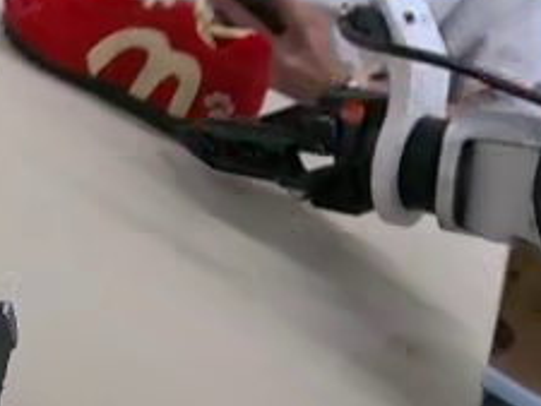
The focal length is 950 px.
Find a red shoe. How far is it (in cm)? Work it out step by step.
Position in the image: (159, 56)
Edges: (125, 106), (144, 2)
Size in pixels = √((144 − 125)² + (106 − 2)²) = 106 px
True size ≈ 6.0 cm
Depth = focal length × true size ÷ size in pixels = 950 × 6.0 ÷ 106 = 53.8 cm
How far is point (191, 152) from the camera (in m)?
0.533
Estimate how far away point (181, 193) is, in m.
0.486
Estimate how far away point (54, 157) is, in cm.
45.9
